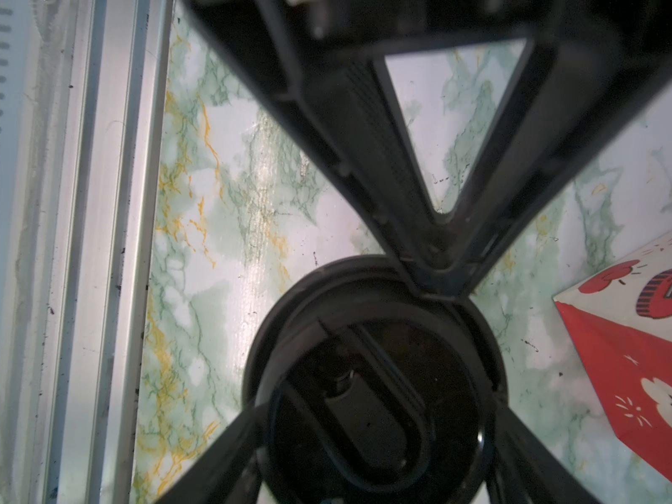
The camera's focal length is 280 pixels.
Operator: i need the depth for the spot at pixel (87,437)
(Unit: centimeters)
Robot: The spot at pixel (87,437) sits about 23.0 cm away.
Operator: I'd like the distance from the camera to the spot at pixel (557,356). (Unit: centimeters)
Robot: That's 18.8 cm.
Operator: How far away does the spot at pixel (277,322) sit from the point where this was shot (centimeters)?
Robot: The spot at pixel (277,322) sits about 9.7 cm away.
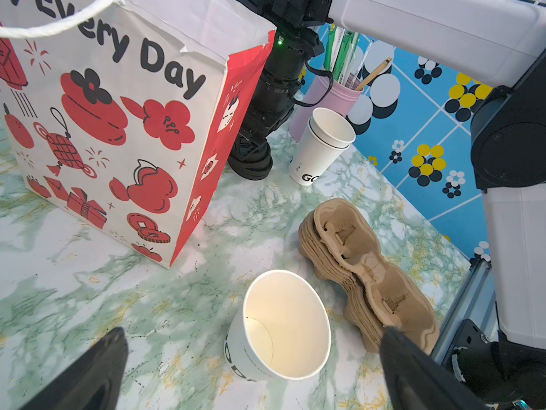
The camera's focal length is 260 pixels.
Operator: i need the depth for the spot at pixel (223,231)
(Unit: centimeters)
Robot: The spot at pixel (223,231) sits about 39.7 cm away.
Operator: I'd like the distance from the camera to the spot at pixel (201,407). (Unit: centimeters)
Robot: That's 26.8 cm.
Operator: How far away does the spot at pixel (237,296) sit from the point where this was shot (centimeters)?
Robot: The spot at pixel (237,296) sits about 35.0 cm away.
